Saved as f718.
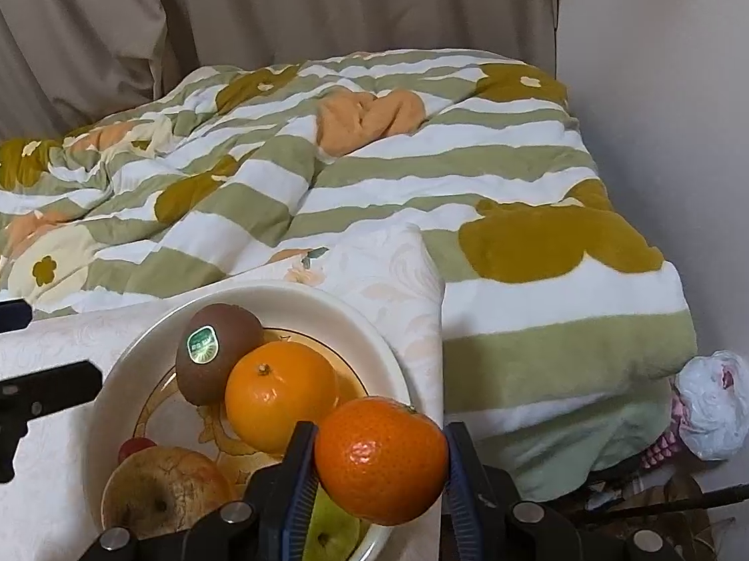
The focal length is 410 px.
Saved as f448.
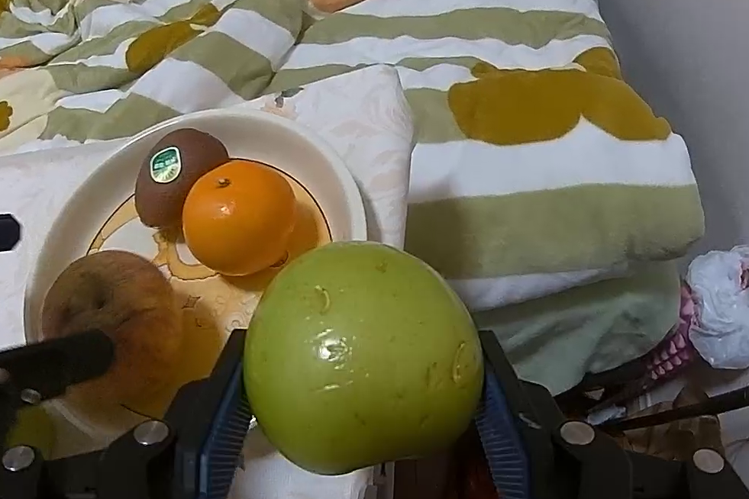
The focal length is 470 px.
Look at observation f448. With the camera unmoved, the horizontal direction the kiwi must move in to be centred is right.
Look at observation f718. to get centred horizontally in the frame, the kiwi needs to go right.
